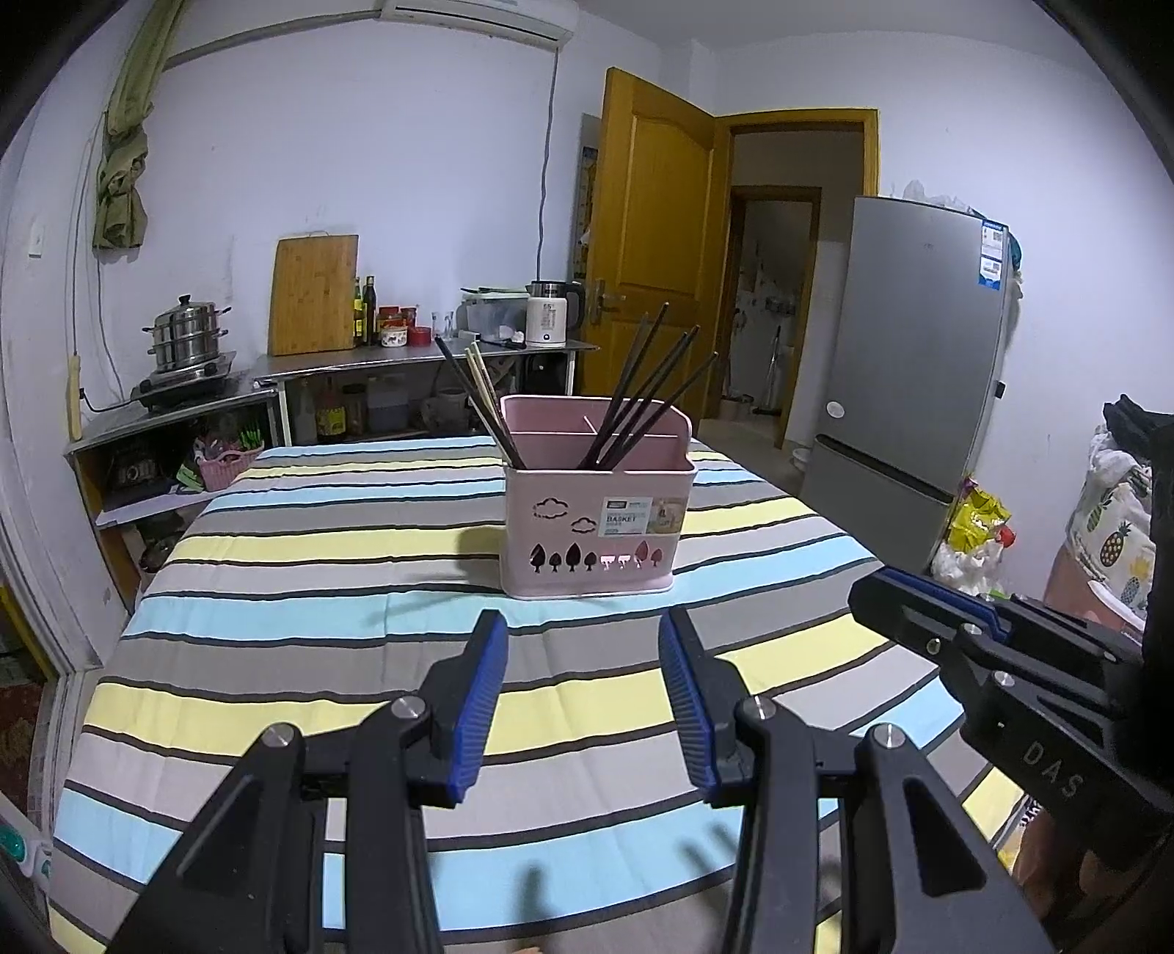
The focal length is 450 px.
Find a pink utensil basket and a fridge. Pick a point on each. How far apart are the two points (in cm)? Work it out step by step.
Pink utensil basket: pixel (580, 531), depth ≈ 33.7 cm
Fridge: pixel (915, 385), depth ≈ 92.9 cm
Offset across the image ≈ 95.2 cm
Depth offset = 92.9 − 33.7 = 59.2 cm
Total distance = √(offset across the image² + depth offset²) = √(95.2² + 59.2²) = 112.1 cm
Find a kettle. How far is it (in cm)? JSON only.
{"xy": [552, 316], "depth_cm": 144.5}
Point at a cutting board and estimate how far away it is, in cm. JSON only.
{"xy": [312, 306], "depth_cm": 127.2}
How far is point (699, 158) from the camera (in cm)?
157.3
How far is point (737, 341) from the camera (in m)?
3.572
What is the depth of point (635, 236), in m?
1.599
